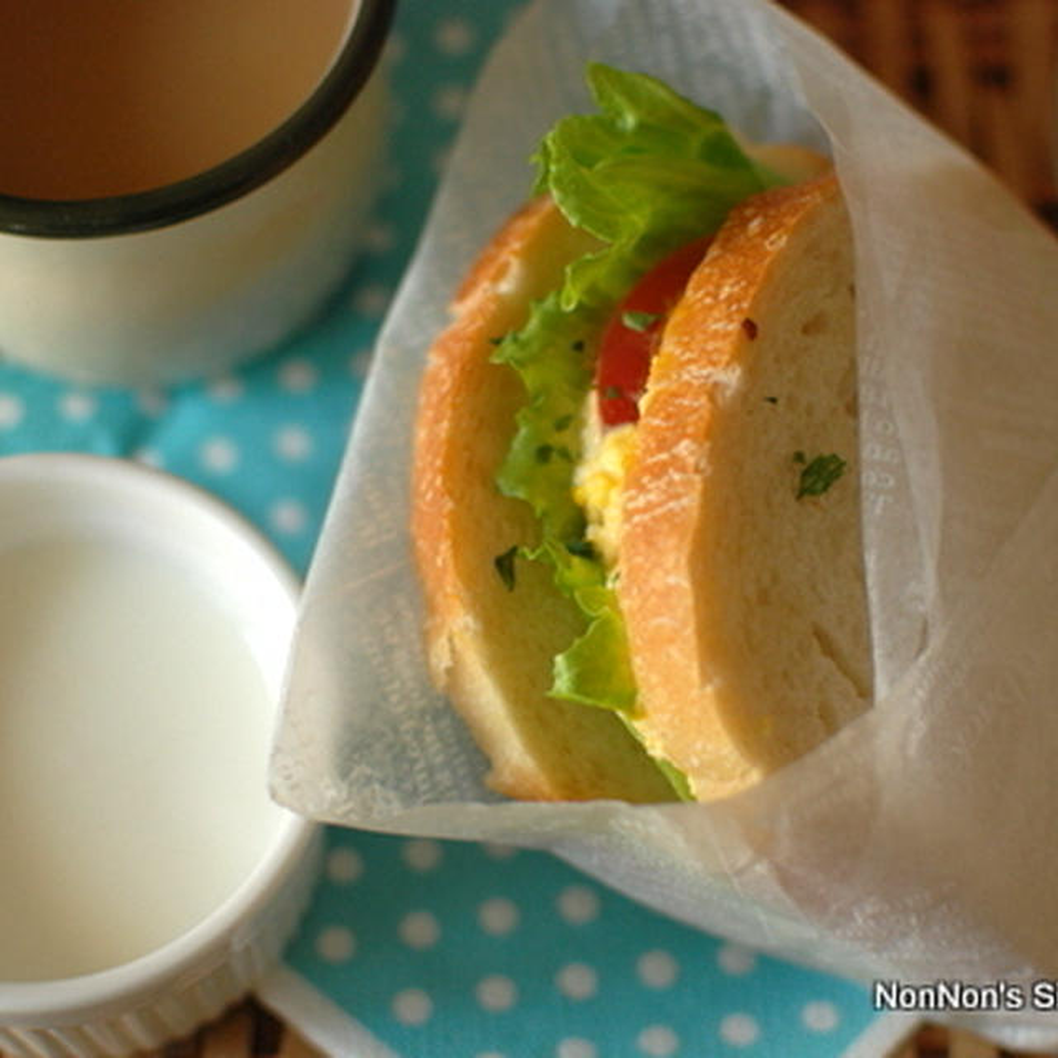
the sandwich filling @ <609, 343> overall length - 9.2 centimeters
